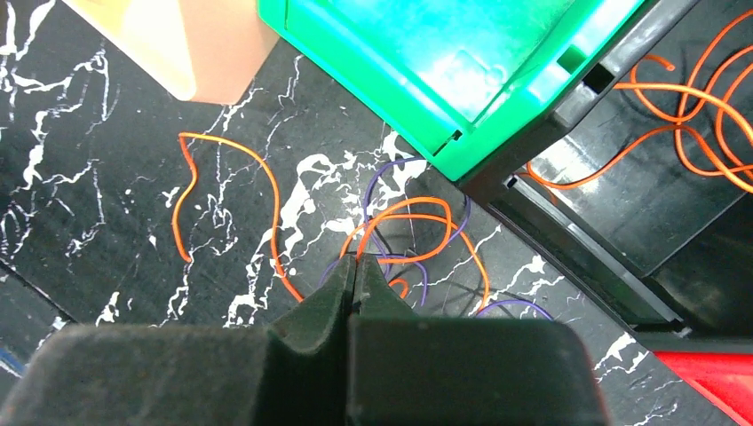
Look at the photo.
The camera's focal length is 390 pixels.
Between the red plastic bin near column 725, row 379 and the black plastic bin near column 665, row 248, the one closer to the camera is the red plastic bin.
